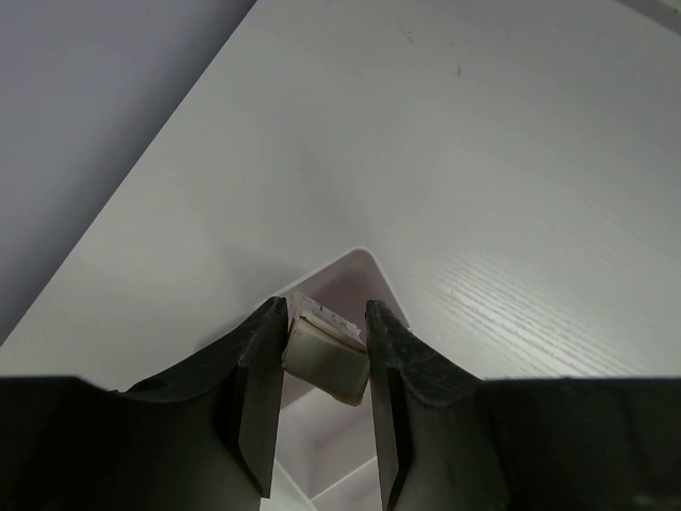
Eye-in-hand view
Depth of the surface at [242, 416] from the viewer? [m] 0.085 m
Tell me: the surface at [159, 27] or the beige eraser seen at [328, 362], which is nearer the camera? The beige eraser seen at [328, 362]
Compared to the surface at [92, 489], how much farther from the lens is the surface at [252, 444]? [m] 0.054 m
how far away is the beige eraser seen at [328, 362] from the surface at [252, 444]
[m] 0.033 m
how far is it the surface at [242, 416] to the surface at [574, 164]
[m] 0.347 m
